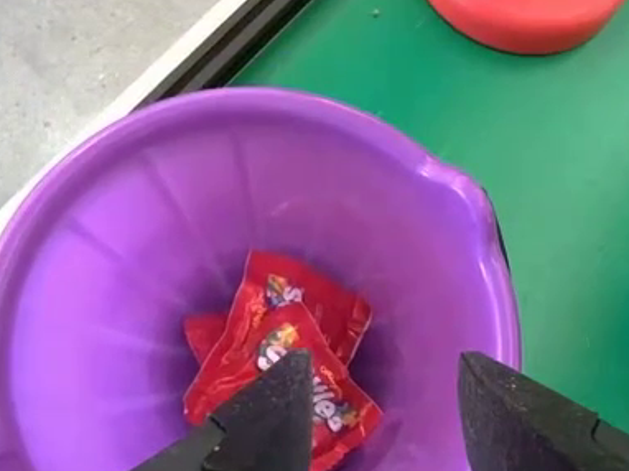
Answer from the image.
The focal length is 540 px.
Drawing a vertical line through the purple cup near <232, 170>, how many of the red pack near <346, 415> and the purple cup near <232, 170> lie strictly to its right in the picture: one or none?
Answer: One
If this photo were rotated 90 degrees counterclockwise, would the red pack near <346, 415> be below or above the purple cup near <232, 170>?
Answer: Above
